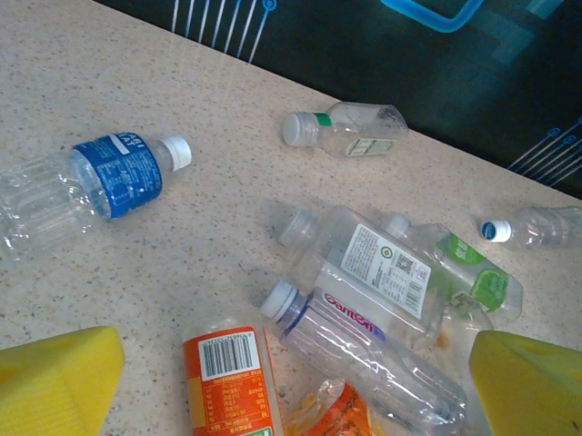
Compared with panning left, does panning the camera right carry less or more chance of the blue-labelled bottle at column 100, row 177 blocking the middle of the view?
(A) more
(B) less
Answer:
B
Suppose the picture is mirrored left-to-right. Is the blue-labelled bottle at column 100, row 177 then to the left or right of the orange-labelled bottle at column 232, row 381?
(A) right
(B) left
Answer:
A
